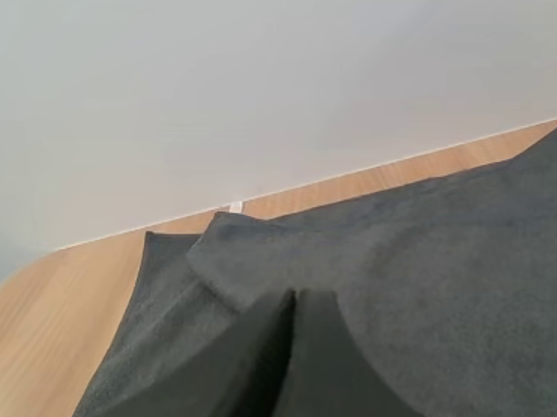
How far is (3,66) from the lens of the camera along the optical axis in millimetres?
473

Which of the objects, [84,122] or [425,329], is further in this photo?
[84,122]

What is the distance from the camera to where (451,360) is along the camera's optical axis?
0.288 m

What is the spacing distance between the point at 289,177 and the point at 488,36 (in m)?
0.201

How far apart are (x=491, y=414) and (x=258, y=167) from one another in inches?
11.80

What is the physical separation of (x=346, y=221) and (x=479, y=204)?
9.8 centimetres

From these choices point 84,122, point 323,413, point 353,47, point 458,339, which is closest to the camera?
point 323,413

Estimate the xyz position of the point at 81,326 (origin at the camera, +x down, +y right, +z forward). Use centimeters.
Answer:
(8.3, -13.7, 44.3)

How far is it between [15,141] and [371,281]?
1.067 ft

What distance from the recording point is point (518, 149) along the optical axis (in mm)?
437

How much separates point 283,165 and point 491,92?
0.184 metres

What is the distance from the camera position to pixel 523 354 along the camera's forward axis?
0.273m

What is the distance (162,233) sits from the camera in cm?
52.0

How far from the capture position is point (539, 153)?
408 mm

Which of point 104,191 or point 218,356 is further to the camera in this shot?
point 104,191

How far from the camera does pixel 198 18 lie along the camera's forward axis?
437 millimetres

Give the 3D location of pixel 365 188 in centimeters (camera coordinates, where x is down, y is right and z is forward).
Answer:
(-1.6, 7.1, 46.8)

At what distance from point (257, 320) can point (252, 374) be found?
2.0 cm

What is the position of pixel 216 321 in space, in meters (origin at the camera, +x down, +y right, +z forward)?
(0.071, -0.037, 0.385)

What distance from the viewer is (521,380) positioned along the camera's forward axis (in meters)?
0.261

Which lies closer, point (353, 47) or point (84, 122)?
point (353, 47)

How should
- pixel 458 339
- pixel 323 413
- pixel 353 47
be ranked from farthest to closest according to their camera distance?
pixel 353 47, pixel 458 339, pixel 323 413

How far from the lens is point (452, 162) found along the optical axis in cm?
45.2
